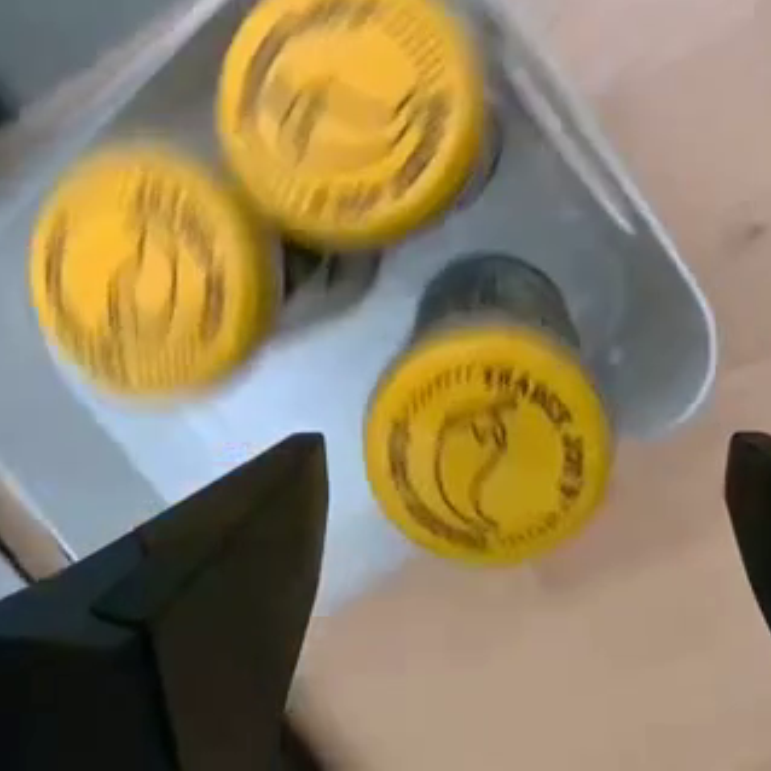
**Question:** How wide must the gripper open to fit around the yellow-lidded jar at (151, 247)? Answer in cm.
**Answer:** 4.8 cm wide.

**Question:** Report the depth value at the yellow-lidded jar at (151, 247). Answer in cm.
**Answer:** The yellow-lidded jar at (151, 247) sits about 14.4 cm away.

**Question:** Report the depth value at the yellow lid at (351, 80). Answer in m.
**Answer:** That's 0.137 m.

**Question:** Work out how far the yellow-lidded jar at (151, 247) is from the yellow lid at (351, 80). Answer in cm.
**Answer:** 4.8 cm or so.

